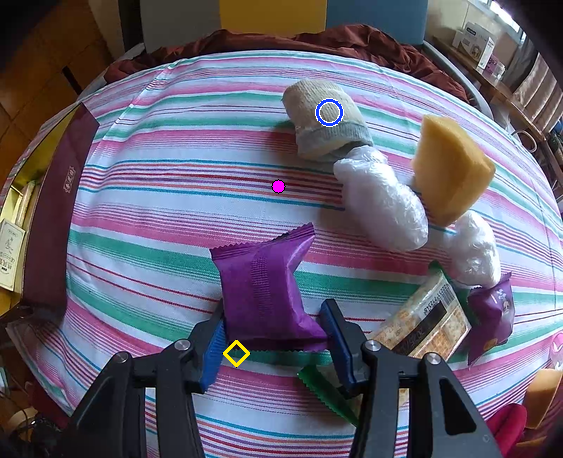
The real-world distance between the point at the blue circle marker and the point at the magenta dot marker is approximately sixty-four millimetres.
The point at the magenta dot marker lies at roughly one hundred forty-eight millimetres from the camera.
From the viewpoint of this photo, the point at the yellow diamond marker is one hundred fifteen millimetres away.
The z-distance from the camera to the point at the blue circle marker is one hundred eighteen millimetres.
